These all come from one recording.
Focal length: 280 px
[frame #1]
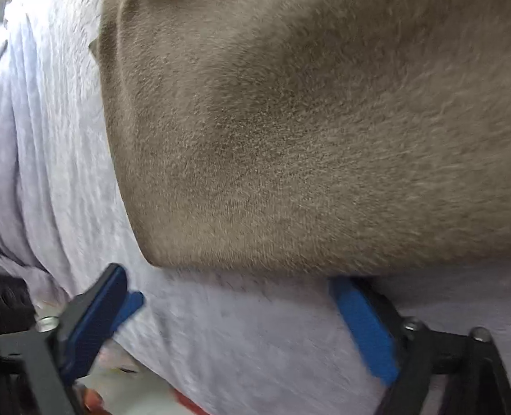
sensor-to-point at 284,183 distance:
3.9in.
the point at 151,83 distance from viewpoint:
5.7in.
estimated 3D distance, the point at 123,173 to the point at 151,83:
3.0in.
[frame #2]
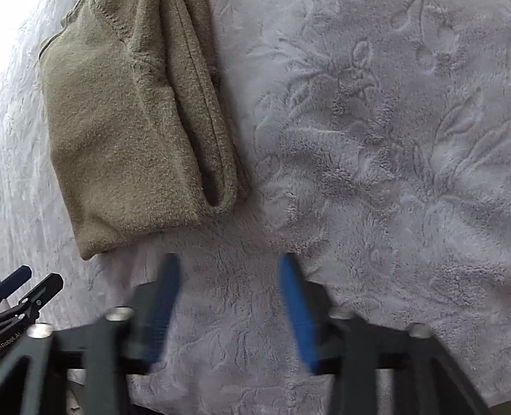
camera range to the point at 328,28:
4.2in.
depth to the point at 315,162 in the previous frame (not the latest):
3.5in.
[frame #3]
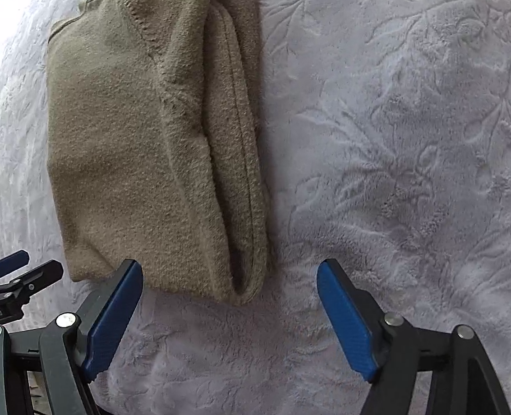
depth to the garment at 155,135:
5.1in.
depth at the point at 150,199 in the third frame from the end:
6.9in.
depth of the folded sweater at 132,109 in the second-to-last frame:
5.7in.
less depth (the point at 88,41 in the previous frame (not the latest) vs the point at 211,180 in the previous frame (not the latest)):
The point at 211,180 in the previous frame (not the latest).
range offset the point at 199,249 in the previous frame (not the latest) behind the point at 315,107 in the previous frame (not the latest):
1.9in.
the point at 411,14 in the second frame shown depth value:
3.4in.
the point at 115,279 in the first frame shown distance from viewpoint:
3.8in.
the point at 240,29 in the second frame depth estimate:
5.4in.
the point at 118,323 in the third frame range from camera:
3.2in.
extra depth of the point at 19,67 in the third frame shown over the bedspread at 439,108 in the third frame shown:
7.5in.
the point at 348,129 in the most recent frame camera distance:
4.5in.
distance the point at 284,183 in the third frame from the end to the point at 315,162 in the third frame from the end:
0.6in.
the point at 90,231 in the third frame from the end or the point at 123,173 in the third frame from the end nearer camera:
The point at 123,173 in the third frame from the end.
